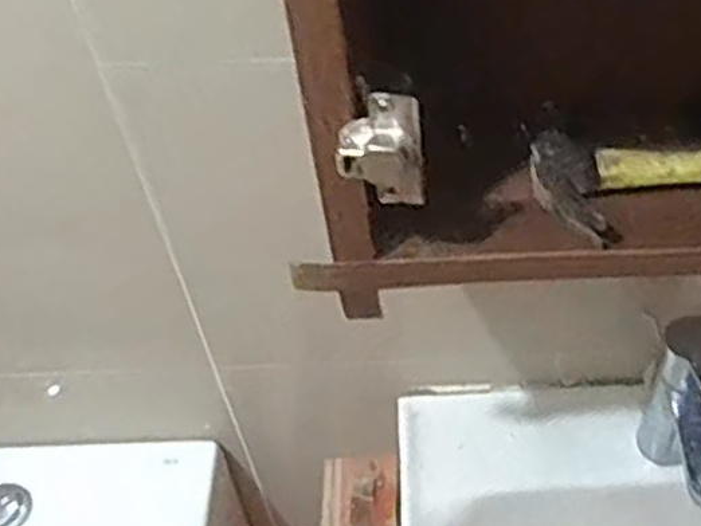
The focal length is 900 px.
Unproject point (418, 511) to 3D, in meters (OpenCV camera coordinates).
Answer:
(0.055, 0.205, 0.724)

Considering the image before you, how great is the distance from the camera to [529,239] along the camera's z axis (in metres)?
0.501

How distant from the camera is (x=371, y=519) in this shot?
0.835 metres

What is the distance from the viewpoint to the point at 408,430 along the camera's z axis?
0.775 meters

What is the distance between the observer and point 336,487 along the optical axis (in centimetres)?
84.6

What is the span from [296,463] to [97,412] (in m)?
0.203

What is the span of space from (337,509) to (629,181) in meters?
0.468

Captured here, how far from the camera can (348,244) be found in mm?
491

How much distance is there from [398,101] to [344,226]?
0.085m

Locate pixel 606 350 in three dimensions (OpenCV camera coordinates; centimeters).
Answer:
(22.2, 7.5, 76.1)

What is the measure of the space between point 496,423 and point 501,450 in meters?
0.026

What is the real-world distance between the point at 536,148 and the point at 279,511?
603 mm

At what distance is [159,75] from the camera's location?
596 millimetres

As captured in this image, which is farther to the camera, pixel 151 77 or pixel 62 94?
pixel 62 94

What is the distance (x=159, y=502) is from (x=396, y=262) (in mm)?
443

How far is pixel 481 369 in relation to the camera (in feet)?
2.594

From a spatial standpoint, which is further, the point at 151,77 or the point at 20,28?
the point at 20,28

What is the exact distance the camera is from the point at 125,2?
56.9 centimetres

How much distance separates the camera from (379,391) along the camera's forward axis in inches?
33.21

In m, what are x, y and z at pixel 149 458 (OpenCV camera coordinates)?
(-0.185, 0.184, 0.861)
